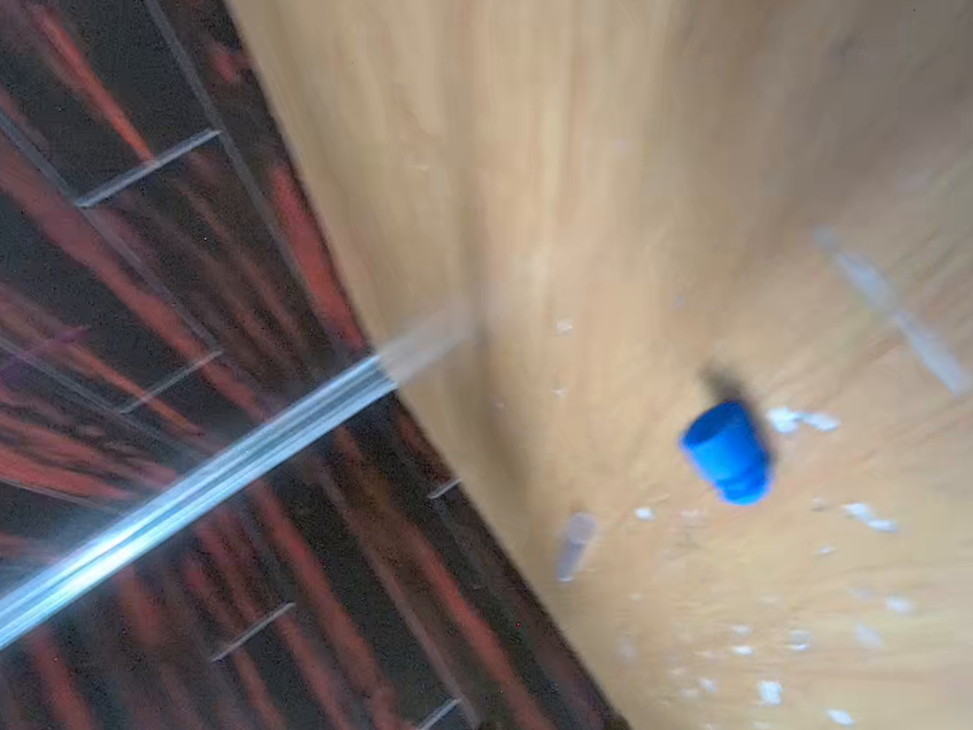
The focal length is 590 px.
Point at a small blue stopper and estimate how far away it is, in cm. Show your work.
Position in the image: (721, 440)
Edge pixels: (706, 411), (752, 502)
Size in the image = √((752 − 706)² + (502 − 411)²) = 102 px
Actual size ≈ 2.2 cm
Depth = focal length × actual size ÷ size in the image = 590 × 2.2 ÷ 102 = 12.7 cm
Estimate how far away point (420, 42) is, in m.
0.173
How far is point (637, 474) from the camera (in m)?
0.218
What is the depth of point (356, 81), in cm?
24.0
